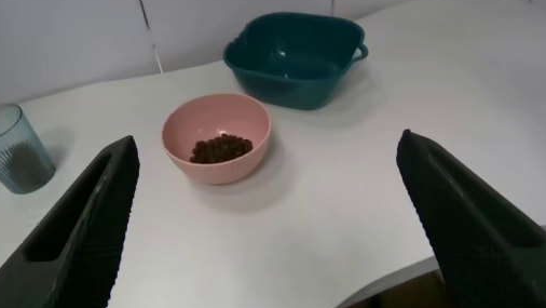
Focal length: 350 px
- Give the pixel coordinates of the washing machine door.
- Can't see any washing machine door
- Do you have the beans in sight? Return a boolean.
- True
- is the bowl @ [185, 126] closer than 80 cm to the camera
Return a boolean.
- True
- Where in the image do you see any cup, and how far from the camera (in cm)?
- [7, 151], 41.7 cm
- Which is closer to the camera if you compare the spot at pixel [287, 66] and the spot at pixel [216, 258]?
- The spot at pixel [216, 258]
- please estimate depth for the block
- Can't see any block
